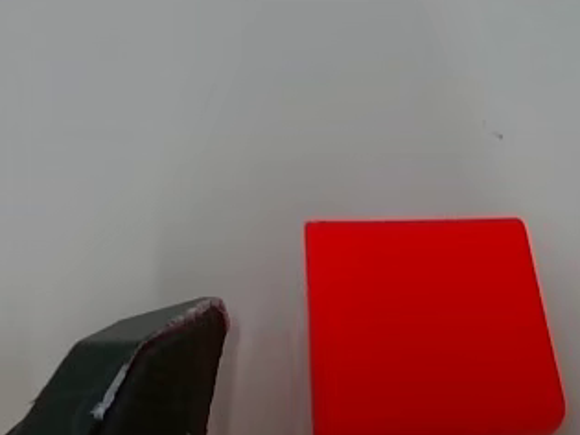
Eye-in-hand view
- depth to the spot at pixel 240,395: 4 in.
- the red block near 429,349 vs the spot at pixel 212,268 nearer: The red block near 429,349.
- the red block near 429,349 → the spot at pixel 190,198 length: 2 in.
